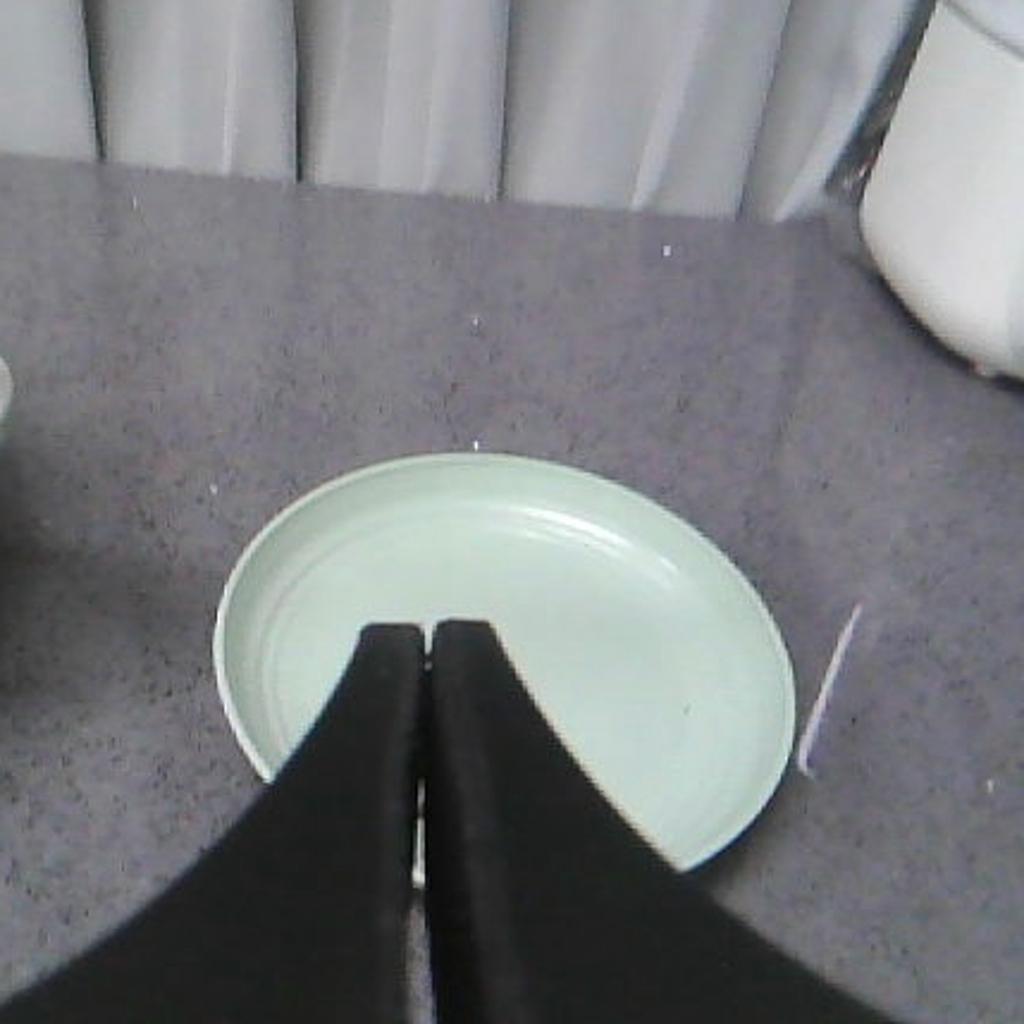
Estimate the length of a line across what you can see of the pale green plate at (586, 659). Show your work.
Actual size ≈ 20.1 cm
Endpoints: (228, 580), (794, 705)
Apparent size = √((794 − 228)² + (705 − 580)²) = 580 px
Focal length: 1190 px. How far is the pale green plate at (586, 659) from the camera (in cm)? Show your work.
Depth = focal length × actual size / apparent size = 1190 × 20.1 / 580 = 41.2 cm
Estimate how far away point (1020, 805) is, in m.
0.415
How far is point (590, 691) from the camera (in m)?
0.430
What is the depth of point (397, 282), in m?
0.667
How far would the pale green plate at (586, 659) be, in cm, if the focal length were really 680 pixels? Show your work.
Depth = focal length × actual size / apparent size = 680 × 20.1 / 580 = 23.6 cm
